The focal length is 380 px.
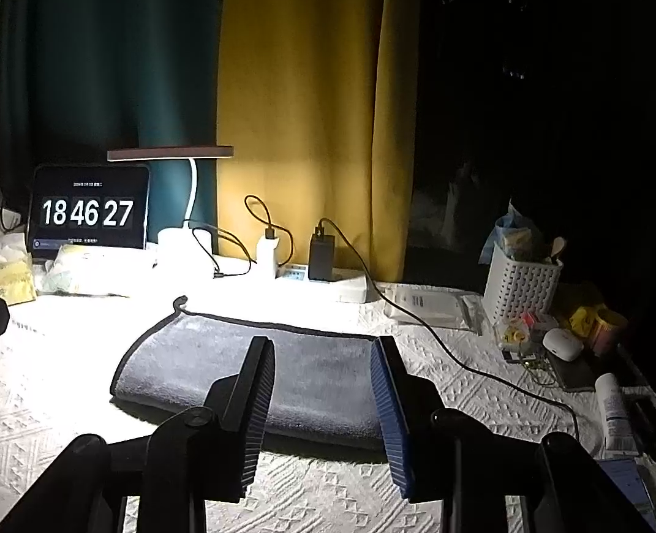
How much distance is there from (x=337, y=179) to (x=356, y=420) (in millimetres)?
375

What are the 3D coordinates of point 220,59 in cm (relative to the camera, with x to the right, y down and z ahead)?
(-17.1, -32.8, 51.9)

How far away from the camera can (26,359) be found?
35.3 cm

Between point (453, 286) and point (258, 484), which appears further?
point (453, 286)

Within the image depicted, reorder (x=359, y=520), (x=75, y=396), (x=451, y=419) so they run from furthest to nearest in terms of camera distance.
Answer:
(x=75, y=396) > (x=359, y=520) > (x=451, y=419)

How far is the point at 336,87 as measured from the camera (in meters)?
0.510

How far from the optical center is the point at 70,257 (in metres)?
0.524

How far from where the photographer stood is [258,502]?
272 mm

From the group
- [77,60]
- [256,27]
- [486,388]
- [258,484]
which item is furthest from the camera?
[77,60]

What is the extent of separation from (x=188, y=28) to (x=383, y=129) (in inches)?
14.27

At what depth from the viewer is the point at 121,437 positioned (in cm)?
30.4

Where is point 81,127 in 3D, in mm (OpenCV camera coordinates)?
(-480, -264, 585)

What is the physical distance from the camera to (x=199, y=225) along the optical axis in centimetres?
65.1

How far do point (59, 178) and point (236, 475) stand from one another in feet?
2.366

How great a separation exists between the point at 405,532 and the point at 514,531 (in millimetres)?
99

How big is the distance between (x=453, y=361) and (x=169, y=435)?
460mm

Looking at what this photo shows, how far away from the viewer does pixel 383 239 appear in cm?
62.8

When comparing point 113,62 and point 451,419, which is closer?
point 451,419

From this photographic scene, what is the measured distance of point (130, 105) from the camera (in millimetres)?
585

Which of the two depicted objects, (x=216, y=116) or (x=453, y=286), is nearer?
(x=216, y=116)

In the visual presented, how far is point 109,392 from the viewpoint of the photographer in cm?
34.5

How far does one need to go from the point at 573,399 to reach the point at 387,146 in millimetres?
443

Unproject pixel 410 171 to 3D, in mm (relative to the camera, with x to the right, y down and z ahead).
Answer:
(130, -148, 571)
